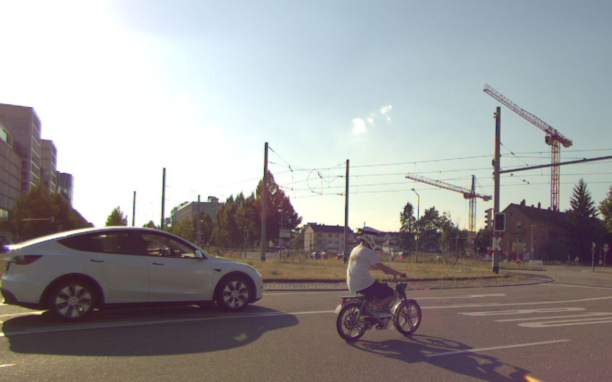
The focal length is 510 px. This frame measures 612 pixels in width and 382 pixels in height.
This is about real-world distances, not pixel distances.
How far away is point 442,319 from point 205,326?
435 cm

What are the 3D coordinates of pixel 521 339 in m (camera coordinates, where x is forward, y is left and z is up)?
(7.69, -3.43, -2.25)

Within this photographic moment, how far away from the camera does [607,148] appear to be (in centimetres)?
2384

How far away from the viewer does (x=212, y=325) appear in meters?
8.73

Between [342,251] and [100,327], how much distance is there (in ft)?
15.3

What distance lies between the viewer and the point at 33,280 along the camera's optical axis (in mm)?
9024

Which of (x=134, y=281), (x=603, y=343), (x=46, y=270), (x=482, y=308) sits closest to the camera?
(x=603, y=343)

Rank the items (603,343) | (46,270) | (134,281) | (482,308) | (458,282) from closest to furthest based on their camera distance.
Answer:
(603,343) < (46,270) < (134,281) < (482,308) < (458,282)

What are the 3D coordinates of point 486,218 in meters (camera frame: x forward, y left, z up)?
(26.55, -9.69, -1.38)

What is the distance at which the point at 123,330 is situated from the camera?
8185 mm

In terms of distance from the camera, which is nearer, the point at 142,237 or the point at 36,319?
the point at 36,319

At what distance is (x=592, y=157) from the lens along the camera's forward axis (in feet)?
79.6

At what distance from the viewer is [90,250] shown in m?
9.35

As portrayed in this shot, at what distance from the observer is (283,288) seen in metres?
15.0

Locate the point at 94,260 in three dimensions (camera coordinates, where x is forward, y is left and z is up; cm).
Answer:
(926, 363, -119)

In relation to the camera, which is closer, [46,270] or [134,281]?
[46,270]

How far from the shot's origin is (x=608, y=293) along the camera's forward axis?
1599 cm

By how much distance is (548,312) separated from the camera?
35.8ft

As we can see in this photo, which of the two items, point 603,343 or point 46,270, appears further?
point 46,270

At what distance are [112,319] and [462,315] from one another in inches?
262

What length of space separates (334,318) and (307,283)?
871cm

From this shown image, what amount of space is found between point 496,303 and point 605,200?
46115mm

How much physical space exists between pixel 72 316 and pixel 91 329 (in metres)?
1.20
